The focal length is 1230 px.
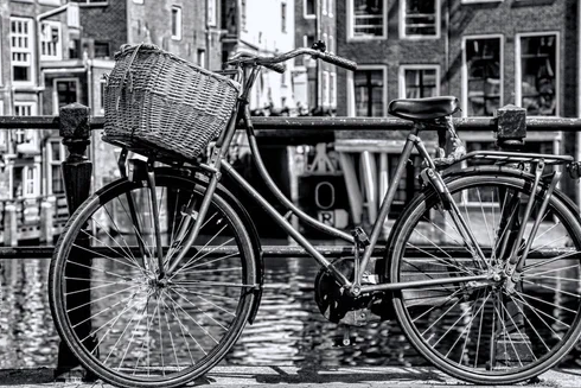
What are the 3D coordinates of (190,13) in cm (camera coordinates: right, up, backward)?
(-299, 538, -3650)

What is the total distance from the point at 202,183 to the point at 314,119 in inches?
16.8

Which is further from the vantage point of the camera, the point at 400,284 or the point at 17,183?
the point at 17,183

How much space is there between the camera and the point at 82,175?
334 centimetres

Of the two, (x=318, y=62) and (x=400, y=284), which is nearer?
(x=400, y=284)

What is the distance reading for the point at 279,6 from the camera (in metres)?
42.9

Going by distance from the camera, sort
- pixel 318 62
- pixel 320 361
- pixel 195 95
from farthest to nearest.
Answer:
pixel 318 62 > pixel 320 361 > pixel 195 95

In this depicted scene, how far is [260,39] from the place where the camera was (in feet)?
139

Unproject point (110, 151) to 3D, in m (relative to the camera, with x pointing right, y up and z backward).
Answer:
(-4.49, 1.07, -30.60)

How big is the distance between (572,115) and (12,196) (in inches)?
571

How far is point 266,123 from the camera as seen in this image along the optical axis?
10.7 feet

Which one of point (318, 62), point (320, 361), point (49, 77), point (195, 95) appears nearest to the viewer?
point (195, 95)

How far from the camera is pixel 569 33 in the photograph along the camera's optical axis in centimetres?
2813

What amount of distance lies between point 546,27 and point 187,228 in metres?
26.3

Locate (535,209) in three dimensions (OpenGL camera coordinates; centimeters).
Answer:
(66, -4, -330)

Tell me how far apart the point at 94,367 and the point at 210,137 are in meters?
0.64

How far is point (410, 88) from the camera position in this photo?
98.3 feet

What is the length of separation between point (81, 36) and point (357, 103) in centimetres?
778

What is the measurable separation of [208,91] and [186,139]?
0.13 m

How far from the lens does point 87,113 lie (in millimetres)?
3347

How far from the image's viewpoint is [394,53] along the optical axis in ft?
98.7

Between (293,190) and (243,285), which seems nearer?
(243,285)

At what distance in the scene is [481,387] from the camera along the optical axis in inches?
125
